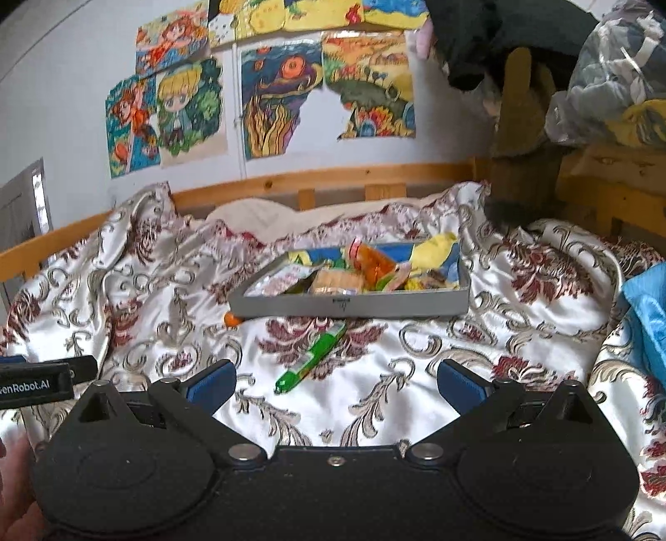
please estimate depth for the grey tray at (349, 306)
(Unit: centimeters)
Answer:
about 40.8 cm
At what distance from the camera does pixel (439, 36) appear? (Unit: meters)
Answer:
about 0.465 m
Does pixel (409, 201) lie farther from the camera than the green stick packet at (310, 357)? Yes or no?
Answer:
yes
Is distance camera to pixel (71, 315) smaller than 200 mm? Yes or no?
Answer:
no
